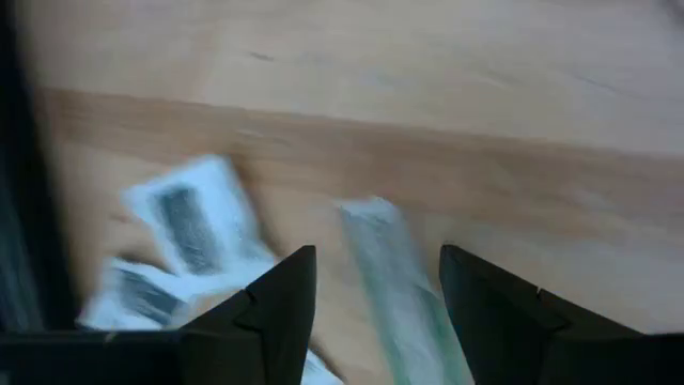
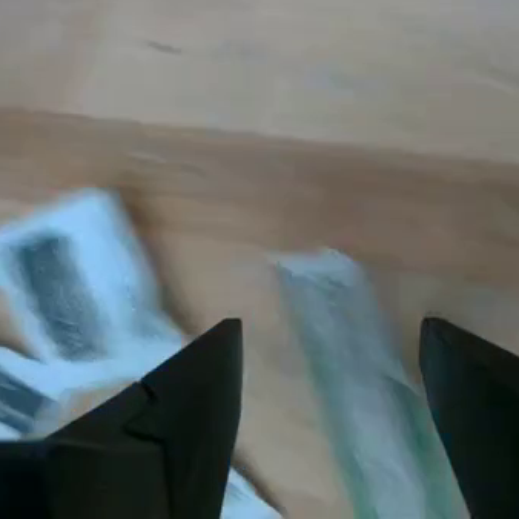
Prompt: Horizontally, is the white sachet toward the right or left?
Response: Left

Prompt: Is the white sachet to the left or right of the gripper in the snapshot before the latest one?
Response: Left

